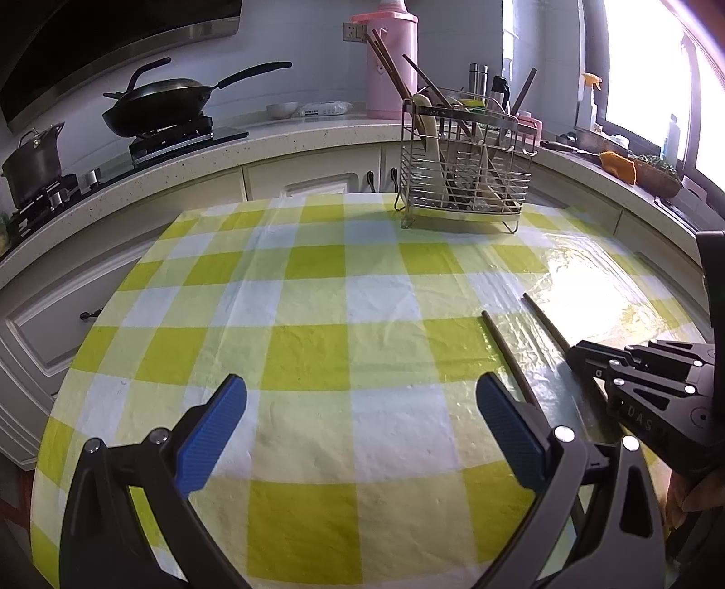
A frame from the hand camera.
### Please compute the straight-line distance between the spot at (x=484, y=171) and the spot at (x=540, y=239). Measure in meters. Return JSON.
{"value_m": 0.136}

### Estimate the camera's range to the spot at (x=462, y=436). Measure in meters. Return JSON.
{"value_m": 0.140}

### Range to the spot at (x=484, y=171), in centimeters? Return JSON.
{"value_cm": 27.3}

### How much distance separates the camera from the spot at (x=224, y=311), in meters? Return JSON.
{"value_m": 0.217}

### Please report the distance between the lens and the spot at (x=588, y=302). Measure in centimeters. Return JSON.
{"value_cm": 22.6}

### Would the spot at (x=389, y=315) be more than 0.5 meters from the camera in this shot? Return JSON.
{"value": false}

